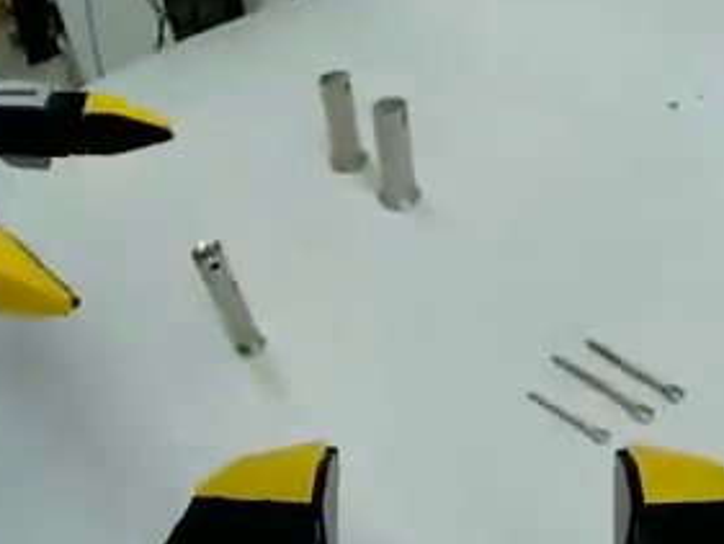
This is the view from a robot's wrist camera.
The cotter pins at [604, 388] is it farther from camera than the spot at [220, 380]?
Nope.
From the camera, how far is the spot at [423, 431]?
Approximately 22.1 centimeters.
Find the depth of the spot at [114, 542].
Approximately 19.9 centimeters.
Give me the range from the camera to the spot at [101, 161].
Approximately 41.5 centimeters.
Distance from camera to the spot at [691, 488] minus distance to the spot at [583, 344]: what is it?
Approximately -15.5 centimeters.
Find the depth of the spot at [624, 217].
Approximately 28.8 centimeters.
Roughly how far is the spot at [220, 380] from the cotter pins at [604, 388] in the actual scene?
Approximately 17.6 centimeters.
